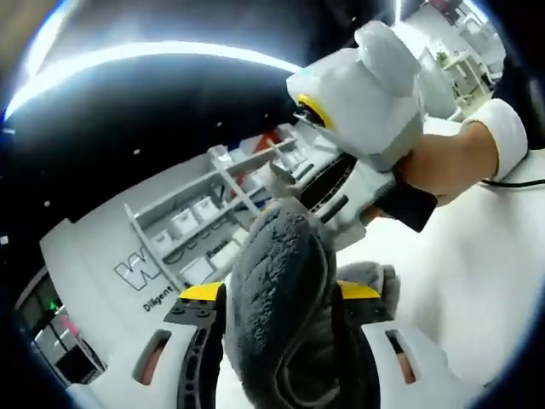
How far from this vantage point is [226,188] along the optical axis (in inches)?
129.15

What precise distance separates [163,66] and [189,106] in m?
0.882

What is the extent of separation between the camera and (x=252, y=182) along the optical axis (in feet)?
10.121

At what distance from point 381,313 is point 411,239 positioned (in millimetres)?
167

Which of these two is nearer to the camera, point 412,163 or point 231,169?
point 412,163

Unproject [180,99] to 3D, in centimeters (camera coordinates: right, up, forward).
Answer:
(-134.2, 147.5, 198.9)

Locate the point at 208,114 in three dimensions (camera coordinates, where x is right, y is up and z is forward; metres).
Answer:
(-1.168, 1.536, 2.701)

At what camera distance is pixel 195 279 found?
6.343 feet

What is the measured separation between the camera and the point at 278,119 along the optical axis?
4.945 meters

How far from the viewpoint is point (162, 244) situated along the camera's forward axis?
180.6cm

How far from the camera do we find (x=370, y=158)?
0.284ft

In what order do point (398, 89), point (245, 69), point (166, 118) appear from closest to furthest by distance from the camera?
point (398, 89), point (166, 118), point (245, 69)

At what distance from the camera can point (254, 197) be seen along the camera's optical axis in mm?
3601

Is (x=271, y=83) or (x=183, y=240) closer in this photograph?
(x=183, y=240)

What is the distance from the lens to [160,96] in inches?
65.90

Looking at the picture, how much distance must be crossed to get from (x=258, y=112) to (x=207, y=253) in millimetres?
3241

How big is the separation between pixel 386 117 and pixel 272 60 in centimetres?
305.9
